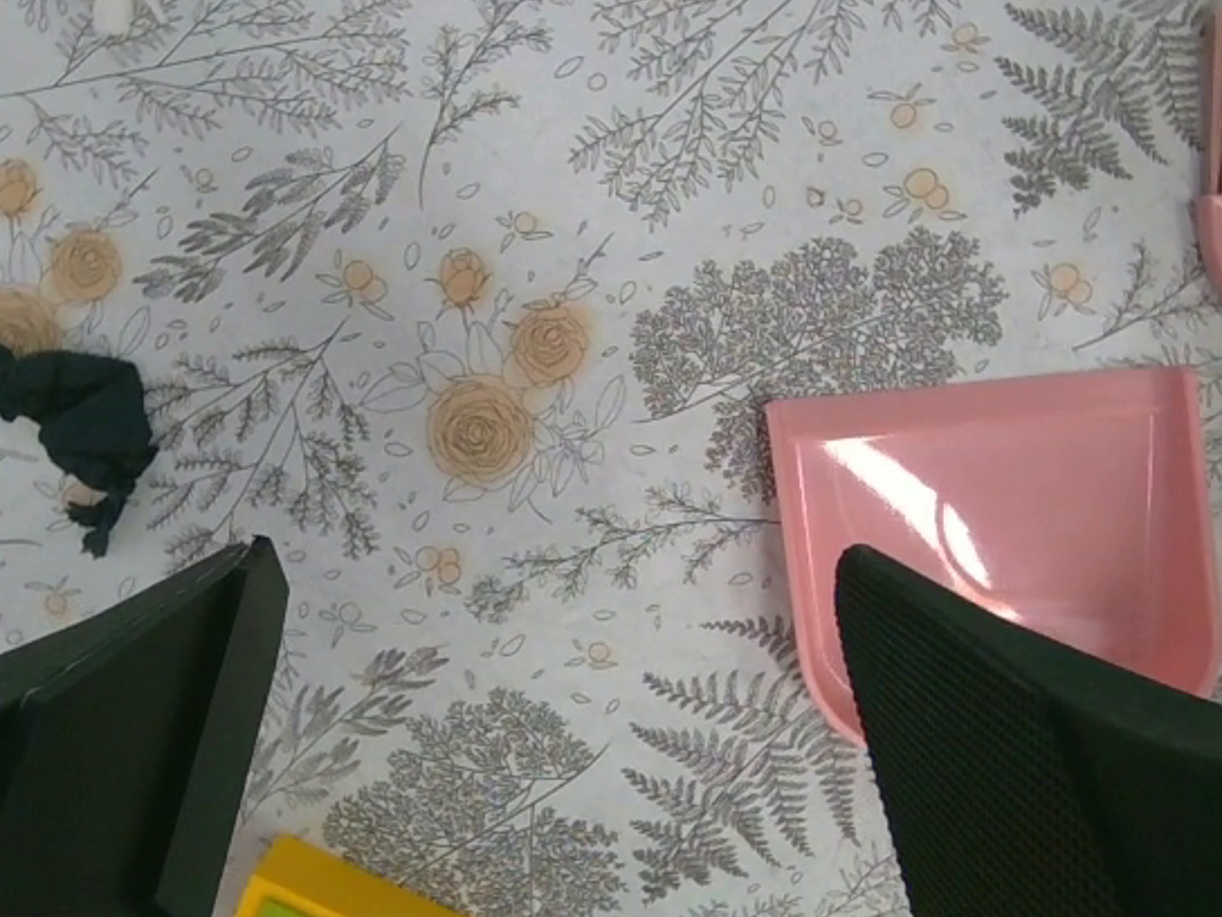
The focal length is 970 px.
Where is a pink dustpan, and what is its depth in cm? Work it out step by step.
Position in the image: (1020, 482)
Edges: (788, 576), (1209, 519)
Size in pixels = √((1209 - 788)² + (576 - 519)²) = 425 px
True size ≈ 14.1 cm
Distance from the camera = focal length × true size / size in pixels = 970 × 14.1 / 425 = 32.2 cm
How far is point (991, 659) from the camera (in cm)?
9.4
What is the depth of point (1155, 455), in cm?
33.5
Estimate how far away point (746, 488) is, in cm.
35.0
